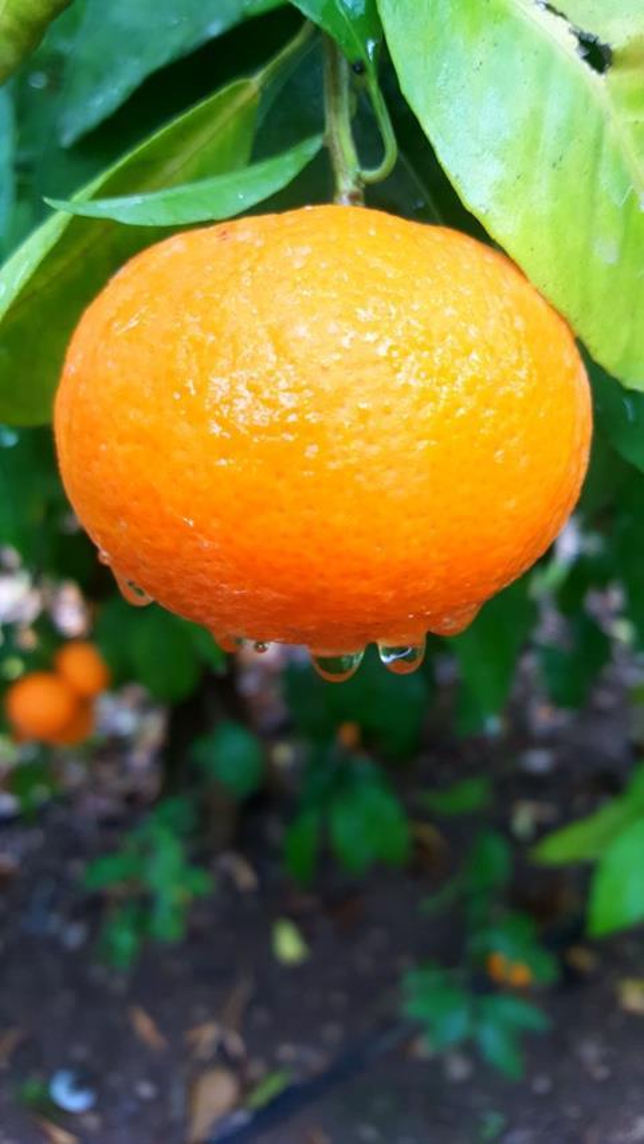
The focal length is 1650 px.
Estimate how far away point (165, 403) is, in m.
0.198
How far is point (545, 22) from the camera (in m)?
0.214
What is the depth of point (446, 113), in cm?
20.4
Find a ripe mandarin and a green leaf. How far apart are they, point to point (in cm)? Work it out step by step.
Ripe mandarin: at (321, 431), depth ≈ 19.4 cm
Green leaf: at (203, 195), depth ≈ 20.5 cm
Gap across the image ≈ 3.3 cm
Depth gap = 20.5 − 19.4 = 1.1 cm
Total distance = √(gap across the image² + depth gap²) = √(3.3² + 1.1²) = 3.5 cm
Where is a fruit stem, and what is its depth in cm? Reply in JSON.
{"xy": [341, 128], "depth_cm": 21.8}
